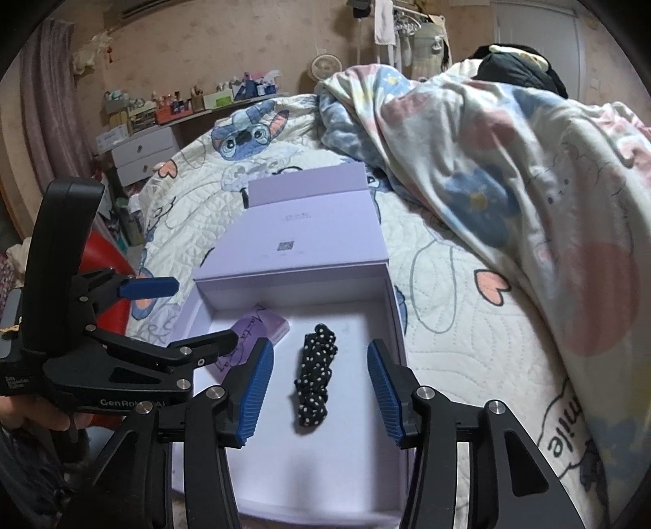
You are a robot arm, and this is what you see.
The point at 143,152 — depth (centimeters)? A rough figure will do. 100 cm
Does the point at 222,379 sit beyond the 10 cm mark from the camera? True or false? True
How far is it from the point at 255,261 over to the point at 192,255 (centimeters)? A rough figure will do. 17 cm
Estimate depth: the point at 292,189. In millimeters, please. 431 mm
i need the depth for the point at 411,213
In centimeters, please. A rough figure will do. 38 cm
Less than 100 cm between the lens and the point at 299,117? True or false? True
